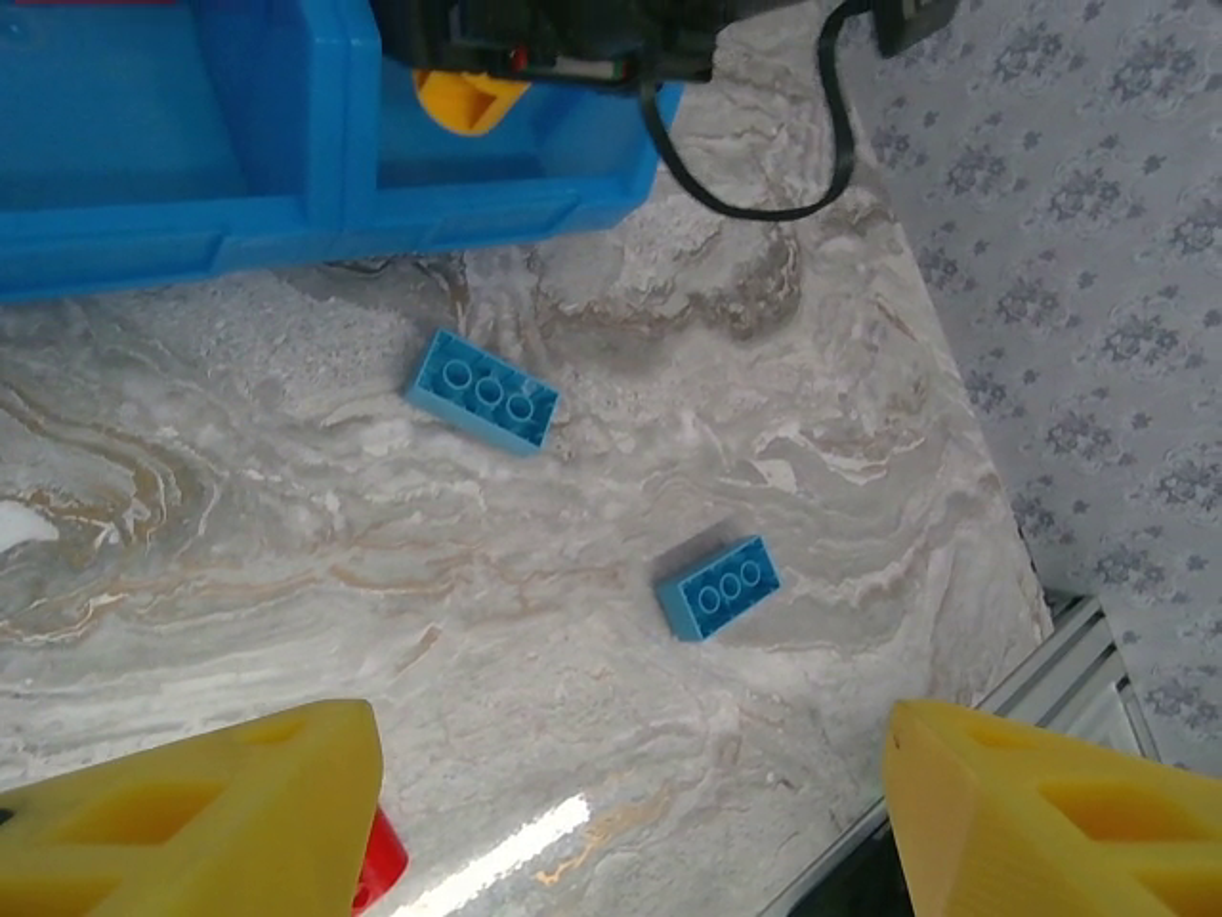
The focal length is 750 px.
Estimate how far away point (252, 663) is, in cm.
28.1
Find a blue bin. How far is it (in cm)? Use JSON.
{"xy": [201, 138], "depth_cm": 30.9}
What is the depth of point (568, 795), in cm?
33.8
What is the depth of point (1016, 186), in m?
0.586
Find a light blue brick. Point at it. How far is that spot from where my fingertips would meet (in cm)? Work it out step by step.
Where the fingertips would meet: at (630, 741), depth ≈ 9.3 cm
Light blue brick: at (468, 386), depth ≈ 33.6 cm
Ahead = object depth - fingertip depth = 33.6 - 9.3 = 24.3 cm
Right of the fingertips ≈ -6.9 cm
Down from the fingertips ≈ -6.8 cm
Total distance = √(ahead² + right² + down²) = √(24.3² + (-6.9)² + (-6.8)²) = 26.2 cm
